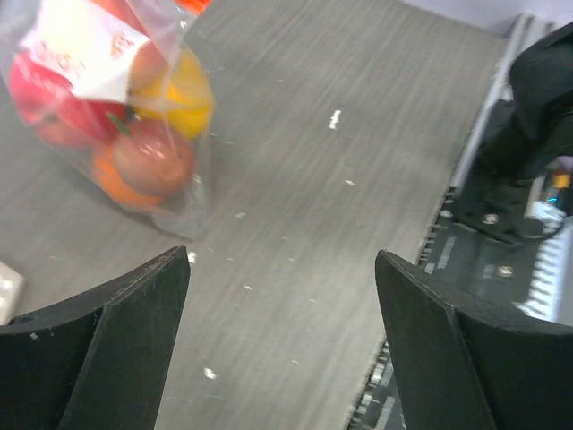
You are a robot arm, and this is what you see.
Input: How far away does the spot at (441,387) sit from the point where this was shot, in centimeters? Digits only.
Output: 8.7
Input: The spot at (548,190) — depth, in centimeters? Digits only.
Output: 39.3
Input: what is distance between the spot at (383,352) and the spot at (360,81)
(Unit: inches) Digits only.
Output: 13.2
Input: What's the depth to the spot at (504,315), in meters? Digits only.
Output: 0.081
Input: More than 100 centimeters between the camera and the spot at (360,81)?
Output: No.
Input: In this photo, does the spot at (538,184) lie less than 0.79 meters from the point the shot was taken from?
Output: Yes.
